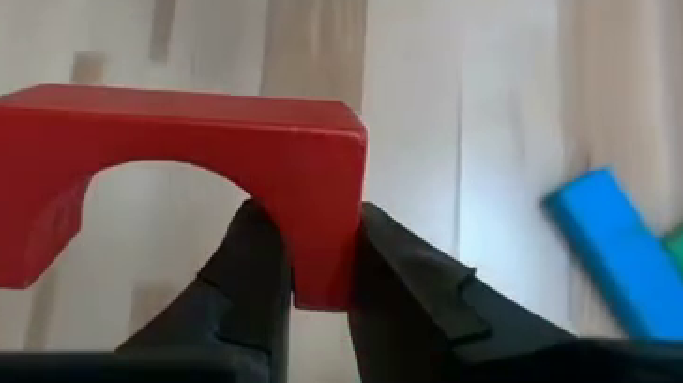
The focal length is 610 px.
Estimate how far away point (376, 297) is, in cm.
8.2
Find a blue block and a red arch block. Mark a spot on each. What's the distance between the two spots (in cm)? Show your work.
Blue block: at (655, 305), depth ≈ 22.7 cm
Red arch block: at (55, 134), depth ≈ 9.0 cm
Difference across the image ≈ 19.2 cm
Depth difference = 22.7 - 9.0 = 13.7 cm
Straight-line distance = sqrt(difference across the image^2 + depth difference^2) = sqrt(19.2^2 + 13.7^2) = 23.6 cm
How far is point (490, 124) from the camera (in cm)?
26.4
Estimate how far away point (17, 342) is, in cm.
25.0
